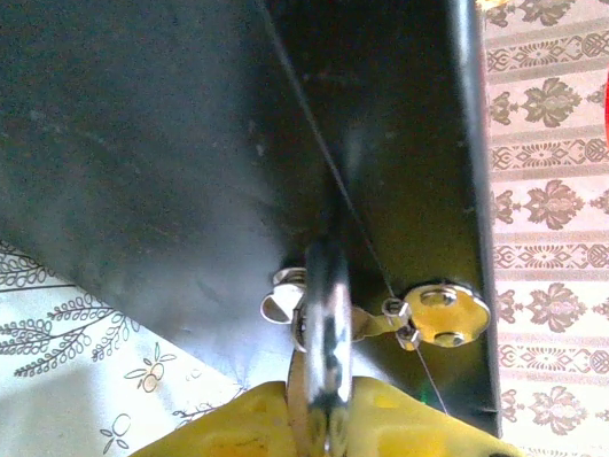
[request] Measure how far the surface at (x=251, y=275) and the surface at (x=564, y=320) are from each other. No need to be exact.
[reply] 636 mm
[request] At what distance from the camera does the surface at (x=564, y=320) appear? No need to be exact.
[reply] 591 mm
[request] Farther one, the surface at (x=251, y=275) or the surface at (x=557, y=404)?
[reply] the surface at (x=557, y=404)
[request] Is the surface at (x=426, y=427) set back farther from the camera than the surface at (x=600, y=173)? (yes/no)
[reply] no
